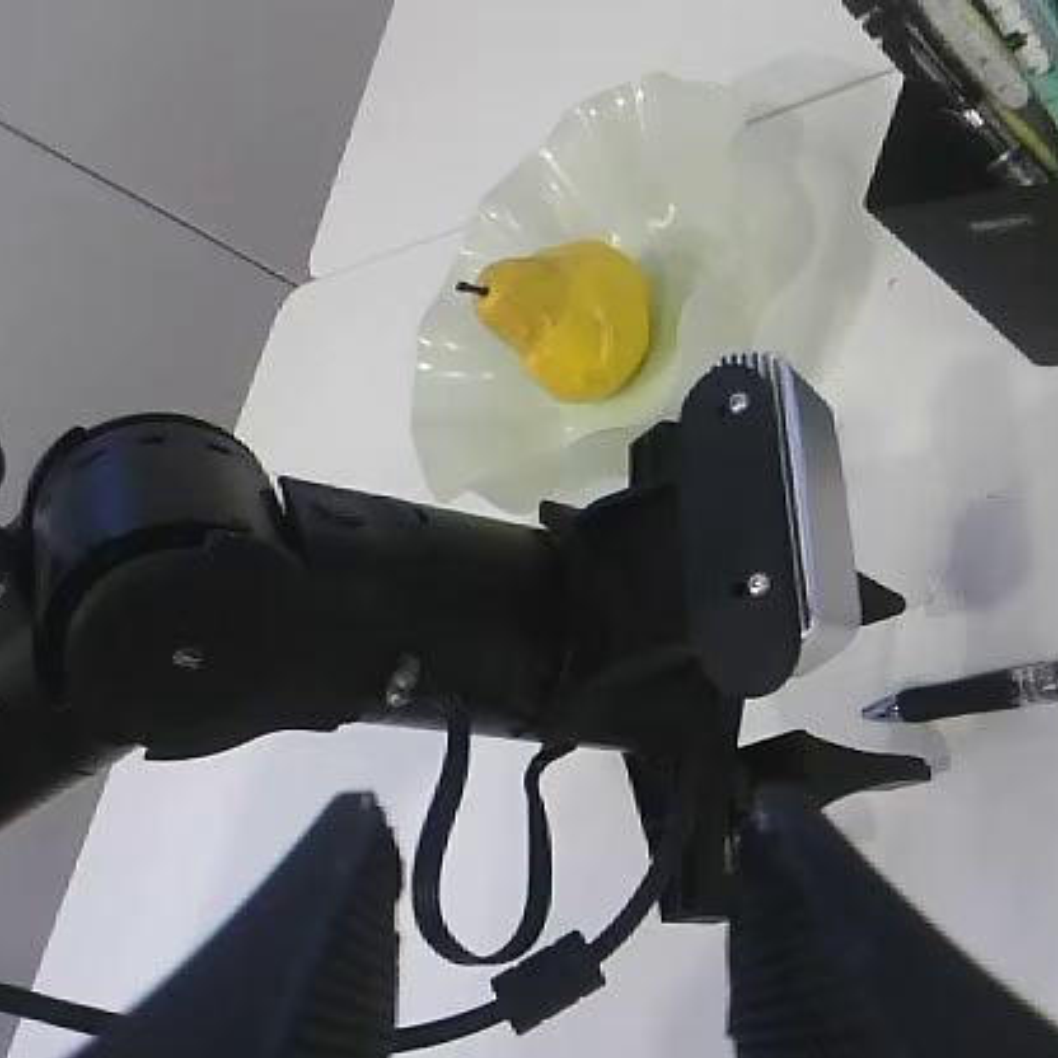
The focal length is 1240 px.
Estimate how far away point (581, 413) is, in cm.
60.1
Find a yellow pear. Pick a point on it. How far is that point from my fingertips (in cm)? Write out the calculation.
Where the fingertips would meet: pixel (553, 823), depth ≈ 12.1 cm
Yellow pear: pixel (568, 306), depth ≈ 55.3 cm
Ahead = object depth - fingertip depth = 55.3 - 12.1 = 43.2 cm
Right of the fingertips ≈ 0.2 cm
Down from the fingertips ≈ -13.9 cm
Total distance = √(ahead² + right² + down²) = √(43.2² + 0.2² + (-13.9)²) = 45.4 cm
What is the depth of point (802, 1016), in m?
0.092
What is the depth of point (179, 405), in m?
1.388
